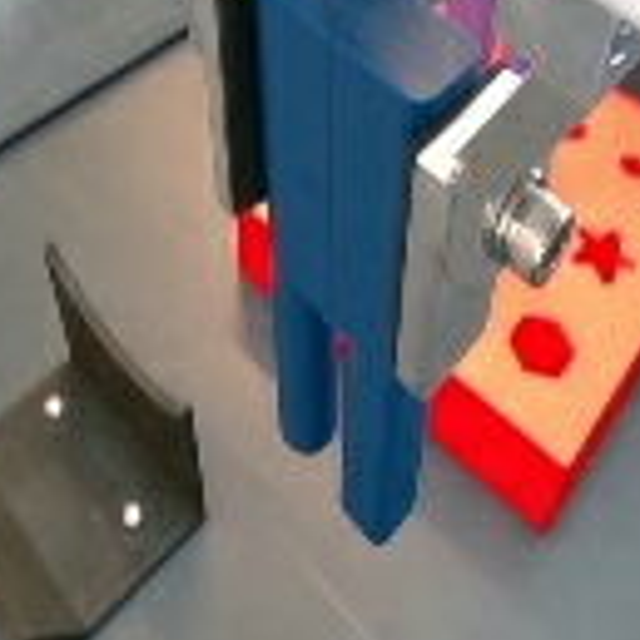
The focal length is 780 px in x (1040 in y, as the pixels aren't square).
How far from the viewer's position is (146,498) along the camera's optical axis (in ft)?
1.350

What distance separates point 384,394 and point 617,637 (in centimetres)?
29.2

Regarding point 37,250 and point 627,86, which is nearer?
point 37,250

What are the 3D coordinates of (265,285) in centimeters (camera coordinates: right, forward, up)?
(-3.5, 49.6, 1.6)

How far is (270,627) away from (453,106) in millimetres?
309

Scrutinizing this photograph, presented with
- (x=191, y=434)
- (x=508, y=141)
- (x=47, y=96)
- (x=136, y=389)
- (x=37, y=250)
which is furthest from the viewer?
(x=47, y=96)

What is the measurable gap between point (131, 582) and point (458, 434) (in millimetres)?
184

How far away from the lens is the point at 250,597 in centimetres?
39.0

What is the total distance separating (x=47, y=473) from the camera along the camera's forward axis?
418 mm

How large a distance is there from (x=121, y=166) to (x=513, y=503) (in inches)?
12.95

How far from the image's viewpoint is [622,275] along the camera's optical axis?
445mm

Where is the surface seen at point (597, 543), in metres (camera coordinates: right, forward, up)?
(0.149, 0.411, -0.091)

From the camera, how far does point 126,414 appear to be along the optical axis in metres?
0.425

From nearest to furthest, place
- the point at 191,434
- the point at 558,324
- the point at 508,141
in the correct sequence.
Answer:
the point at 508,141
the point at 191,434
the point at 558,324

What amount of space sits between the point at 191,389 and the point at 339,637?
0.482 feet

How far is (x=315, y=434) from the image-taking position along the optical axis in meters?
0.191

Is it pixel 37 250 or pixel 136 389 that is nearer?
pixel 136 389

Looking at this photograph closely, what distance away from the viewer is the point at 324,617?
386mm

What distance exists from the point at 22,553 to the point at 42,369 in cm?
10.6

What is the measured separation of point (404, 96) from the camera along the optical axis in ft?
0.353

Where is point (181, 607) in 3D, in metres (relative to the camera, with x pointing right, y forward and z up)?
(-0.071, 0.387, -0.111)

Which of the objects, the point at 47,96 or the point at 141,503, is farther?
the point at 47,96

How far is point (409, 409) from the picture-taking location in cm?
15.7
